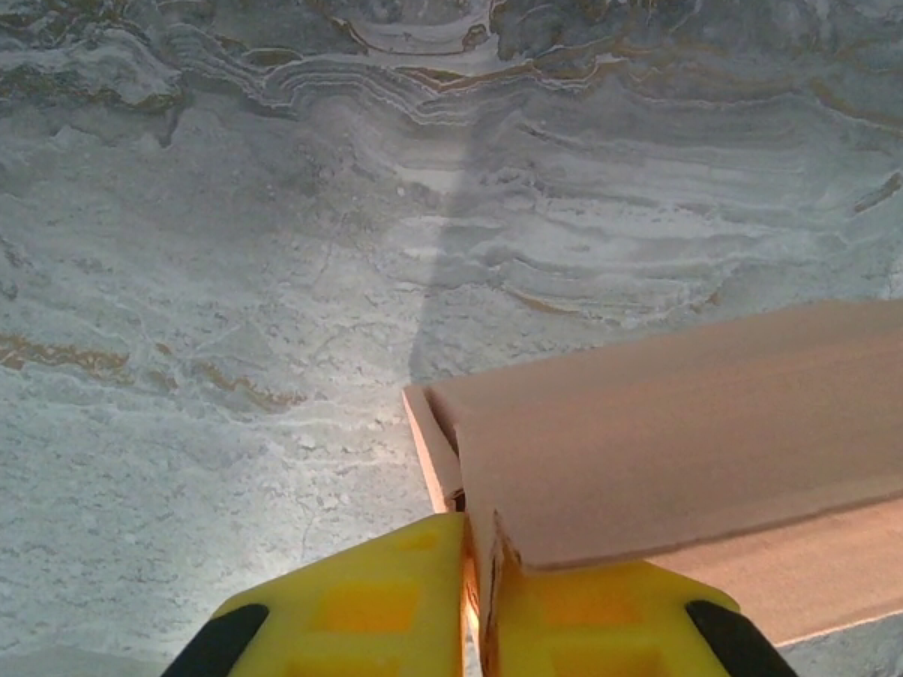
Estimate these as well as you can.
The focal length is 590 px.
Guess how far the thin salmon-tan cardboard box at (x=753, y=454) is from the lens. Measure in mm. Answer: 95
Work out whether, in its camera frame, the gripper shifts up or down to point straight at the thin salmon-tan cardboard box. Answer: up
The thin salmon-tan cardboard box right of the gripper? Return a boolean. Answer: True
